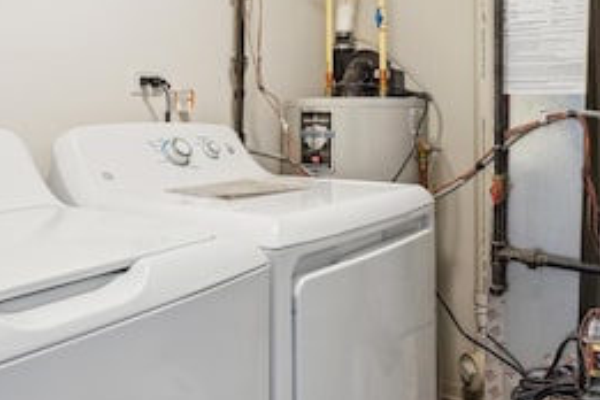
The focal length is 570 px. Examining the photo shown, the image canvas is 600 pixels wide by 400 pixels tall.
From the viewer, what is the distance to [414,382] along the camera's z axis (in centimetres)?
151

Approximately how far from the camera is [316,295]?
3.60 ft

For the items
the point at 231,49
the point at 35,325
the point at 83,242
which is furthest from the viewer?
the point at 231,49

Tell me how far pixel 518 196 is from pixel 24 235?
4.22ft

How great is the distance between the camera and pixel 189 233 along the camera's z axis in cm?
95

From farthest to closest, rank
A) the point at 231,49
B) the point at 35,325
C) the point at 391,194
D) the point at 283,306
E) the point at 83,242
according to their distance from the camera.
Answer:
the point at 231,49
the point at 391,194
the point at 283,306
the point at 83,242
the point at 35,325

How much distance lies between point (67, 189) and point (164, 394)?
722mm

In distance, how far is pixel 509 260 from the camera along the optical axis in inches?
65.0

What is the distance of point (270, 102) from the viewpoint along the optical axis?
2358mm

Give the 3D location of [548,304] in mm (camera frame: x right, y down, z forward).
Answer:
(664, 268, 1624)

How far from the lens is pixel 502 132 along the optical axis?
1.65 meters

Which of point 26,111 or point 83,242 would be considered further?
point 26,111

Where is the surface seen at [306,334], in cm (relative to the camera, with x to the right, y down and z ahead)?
(1, 24, 108)

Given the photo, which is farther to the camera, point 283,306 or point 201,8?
point 201,8

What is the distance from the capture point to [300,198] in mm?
1291

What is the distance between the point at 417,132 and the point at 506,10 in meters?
0.81

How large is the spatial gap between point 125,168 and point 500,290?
109 cm

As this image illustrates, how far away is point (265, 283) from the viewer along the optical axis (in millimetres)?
994

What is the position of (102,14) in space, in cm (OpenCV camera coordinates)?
(-61, -57, 164)

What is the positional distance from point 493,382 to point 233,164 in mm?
979

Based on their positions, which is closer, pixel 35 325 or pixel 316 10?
pixel 35 325

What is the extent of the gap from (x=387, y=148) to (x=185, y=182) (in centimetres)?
89

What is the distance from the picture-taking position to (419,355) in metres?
1.53
